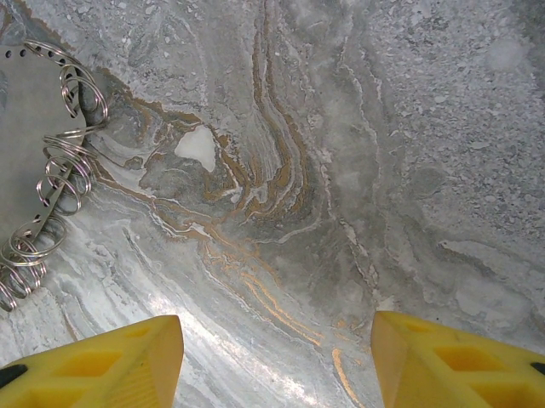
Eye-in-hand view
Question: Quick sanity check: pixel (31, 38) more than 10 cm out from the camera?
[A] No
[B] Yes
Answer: B

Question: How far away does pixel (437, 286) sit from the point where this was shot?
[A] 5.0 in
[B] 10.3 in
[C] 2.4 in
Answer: A

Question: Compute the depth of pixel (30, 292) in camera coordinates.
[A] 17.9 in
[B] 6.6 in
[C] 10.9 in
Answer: B

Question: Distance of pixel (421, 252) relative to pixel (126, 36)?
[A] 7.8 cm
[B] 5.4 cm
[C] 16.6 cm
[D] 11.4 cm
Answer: C

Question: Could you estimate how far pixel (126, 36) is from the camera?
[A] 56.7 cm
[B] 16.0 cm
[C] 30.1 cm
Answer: B

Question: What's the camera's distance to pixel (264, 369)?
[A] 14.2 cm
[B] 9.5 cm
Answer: A

